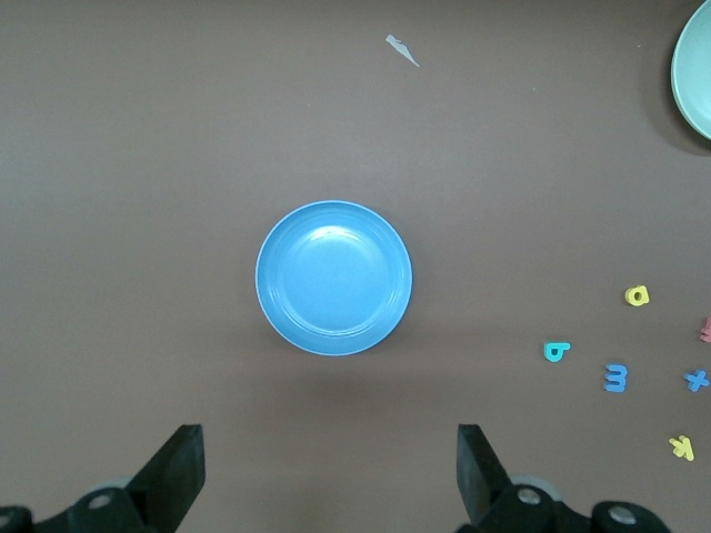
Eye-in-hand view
1. Determine whether the blue plate is wider than 20 inches. Return JSON.
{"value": false}
